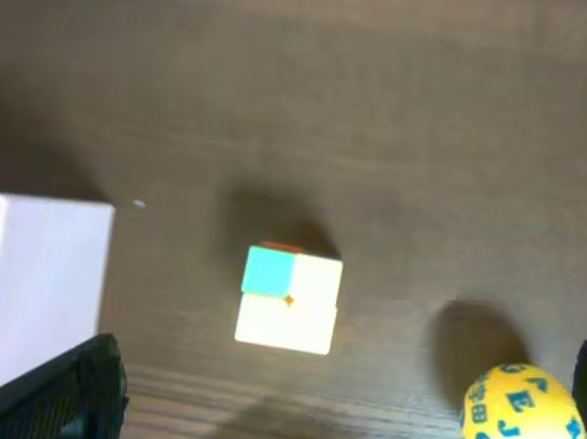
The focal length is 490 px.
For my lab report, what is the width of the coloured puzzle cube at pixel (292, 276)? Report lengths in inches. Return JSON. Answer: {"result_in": 1.9}
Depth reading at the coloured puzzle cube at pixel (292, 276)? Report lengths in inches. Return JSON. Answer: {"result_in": 10.1}
